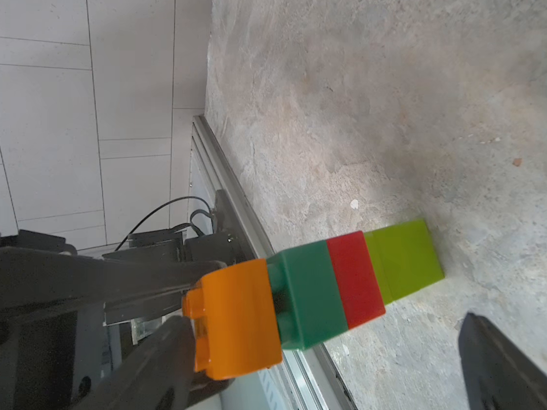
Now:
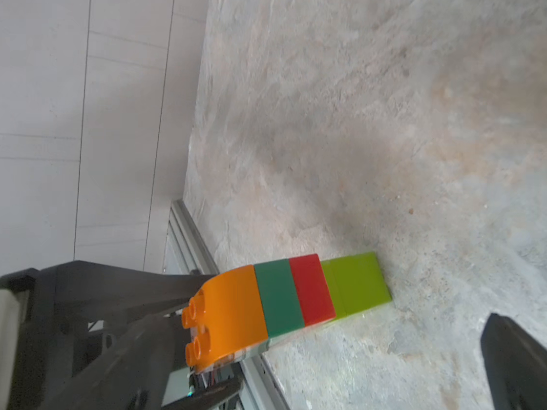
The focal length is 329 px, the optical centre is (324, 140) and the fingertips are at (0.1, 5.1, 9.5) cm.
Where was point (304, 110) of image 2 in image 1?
[351, 10]
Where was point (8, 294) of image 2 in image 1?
out of view
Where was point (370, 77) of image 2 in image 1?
out of view
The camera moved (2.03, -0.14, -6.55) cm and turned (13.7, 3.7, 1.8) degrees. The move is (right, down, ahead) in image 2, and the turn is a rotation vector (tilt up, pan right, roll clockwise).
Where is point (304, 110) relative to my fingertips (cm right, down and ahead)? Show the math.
Match in image 1: (351, 10)
Lens distortion: small
Corrected for the turn = (351, 10) rotated by (-13.7, -3.7, -1.8) degrees = (326, 94)
Parallax in x = 326 − 304 = 22 px
Pixels from centre = 326 − 324 = 2 px
Depth = (focal length × move right − pixels from centre × move ahead) / parallax = (329 × 2.03 − 2 × (-6.55)) / 22 = (667.87 − (-13.1)) / 22 = 680.97 / 22 = 31.0 cm
Right of the camera = (x − centre x) × depth / focal length = (304 − 324) × 31.0 / 329 = -1.9 cm
Down from the camera = (y − centre y) × depth / focal length = (110 − 140) × 31.0 / 329 = -2.8 cm
From the fingertips = (right, down, depth) − fingertips = (-1.9, -2.8, 31.0) − (0.1, 5.1, 9.5) = (-2.0, -7.9, 21.5) cm
Between the fingers? no
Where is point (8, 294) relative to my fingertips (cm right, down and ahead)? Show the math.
Match in image 1: out of view, so can't triangulate
Estimated depth ≈ 11.6 cm
Right of the camera ≈ -11.2 cm
Down from the camera ≈ 5.0 cm
From the fingertips = (right, down, depth) − fingertips = (-11.2, 5.0, 11.6) − (0.1, 5.1, 9.5) = (-11.3, -0.1, 2.1) cm
Between the fingers? no
